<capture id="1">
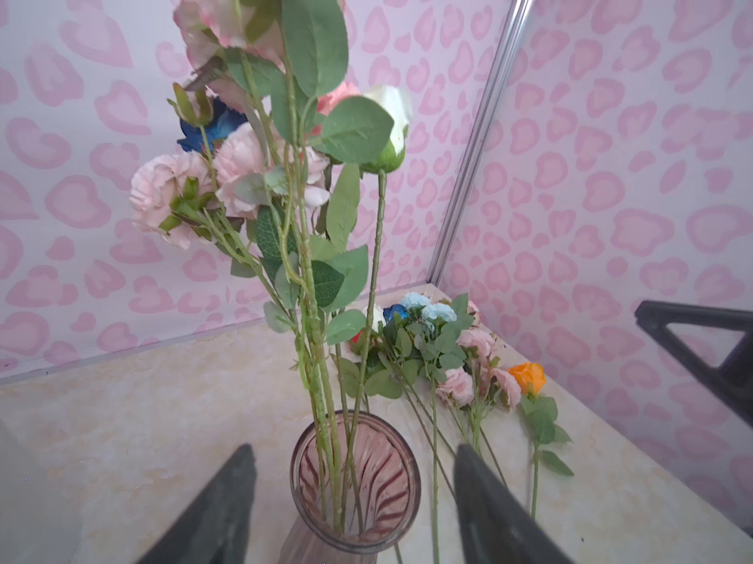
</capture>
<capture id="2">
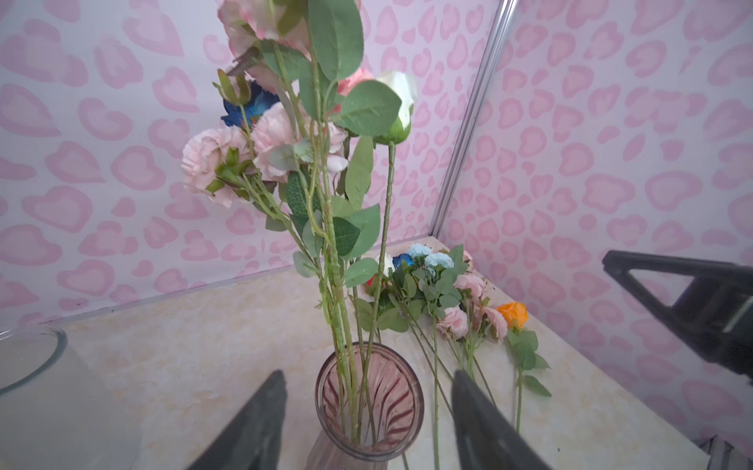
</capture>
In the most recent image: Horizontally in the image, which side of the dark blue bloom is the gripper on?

right

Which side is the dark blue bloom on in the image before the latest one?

left

